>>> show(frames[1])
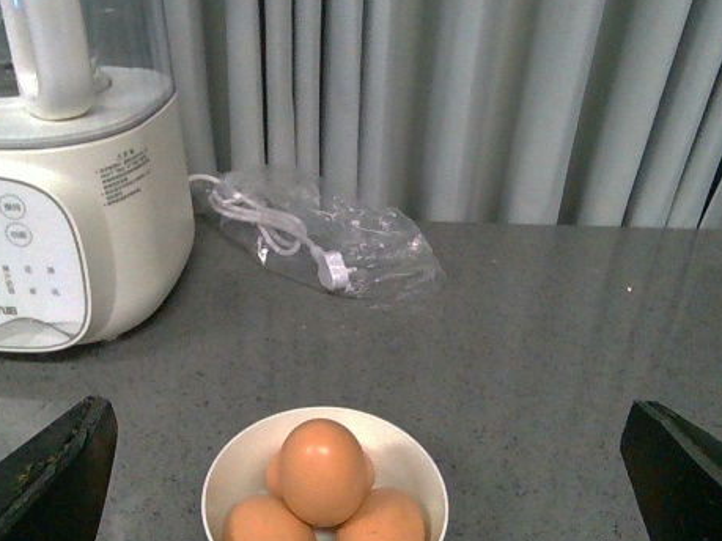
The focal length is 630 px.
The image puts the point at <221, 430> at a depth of 15.6in.
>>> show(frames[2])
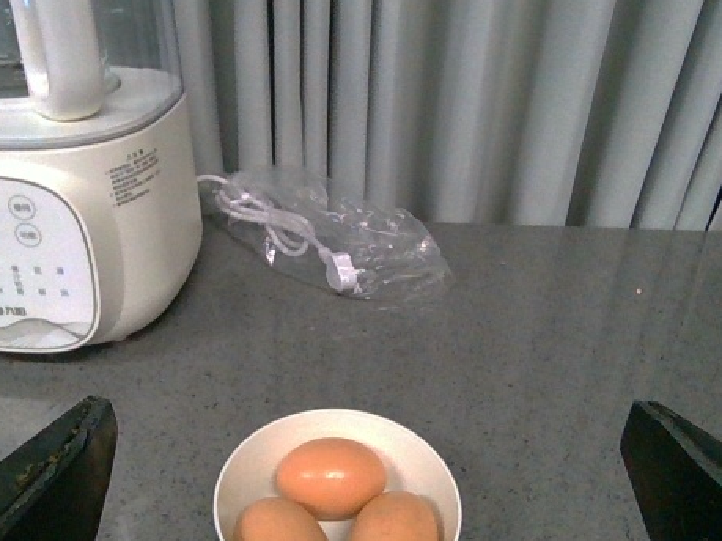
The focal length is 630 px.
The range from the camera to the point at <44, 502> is 2.9in.
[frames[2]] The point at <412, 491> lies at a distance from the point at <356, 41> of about 16.4in.
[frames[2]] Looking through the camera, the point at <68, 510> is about 3.2in away.
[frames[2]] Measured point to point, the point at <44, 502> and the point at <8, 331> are 15.3in apart.
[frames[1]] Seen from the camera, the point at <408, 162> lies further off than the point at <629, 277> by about 3.6in.
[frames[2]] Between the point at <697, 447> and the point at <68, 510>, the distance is 3.4in.
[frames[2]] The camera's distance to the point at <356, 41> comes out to 22.9in.
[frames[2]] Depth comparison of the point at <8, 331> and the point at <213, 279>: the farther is the point at <213, 279>.
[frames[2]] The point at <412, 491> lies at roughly 12.9in from the camera.
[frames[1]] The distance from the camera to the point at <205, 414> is 16.1in.
